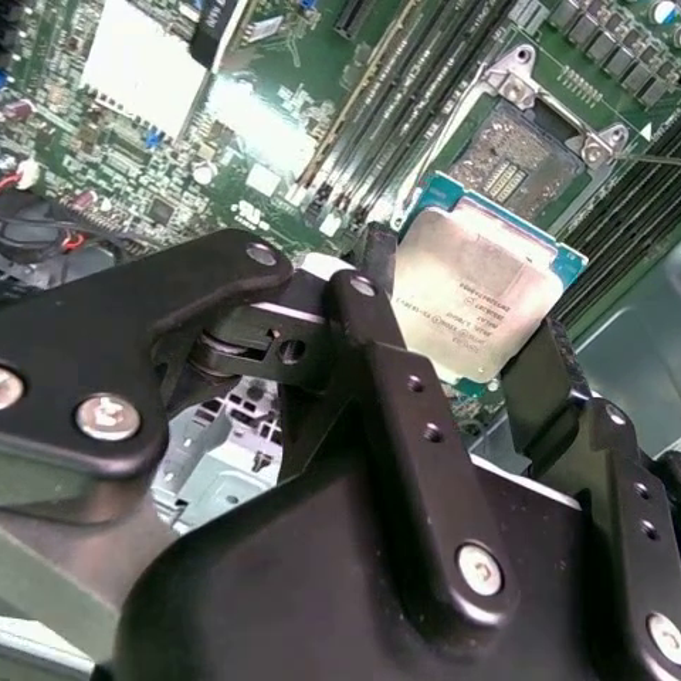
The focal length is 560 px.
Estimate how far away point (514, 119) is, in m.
0.252
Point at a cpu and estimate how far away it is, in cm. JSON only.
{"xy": [488, 284], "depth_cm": 14.6}
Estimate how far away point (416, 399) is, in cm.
8.6
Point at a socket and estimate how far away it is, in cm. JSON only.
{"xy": [525, 142], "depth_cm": 25.7}
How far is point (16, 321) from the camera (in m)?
0.068
